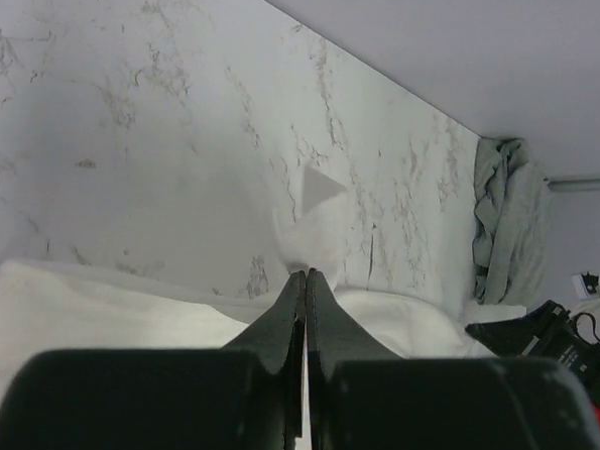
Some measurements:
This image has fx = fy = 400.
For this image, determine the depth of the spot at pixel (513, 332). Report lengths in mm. 512 mm
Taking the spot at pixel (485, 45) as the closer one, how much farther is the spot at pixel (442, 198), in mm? 166 mm
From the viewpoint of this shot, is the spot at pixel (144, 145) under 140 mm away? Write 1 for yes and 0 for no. 0
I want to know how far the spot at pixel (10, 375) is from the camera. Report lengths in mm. 227 mm
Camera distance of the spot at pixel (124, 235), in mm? 269 mm
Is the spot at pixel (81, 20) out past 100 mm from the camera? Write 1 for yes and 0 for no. 1
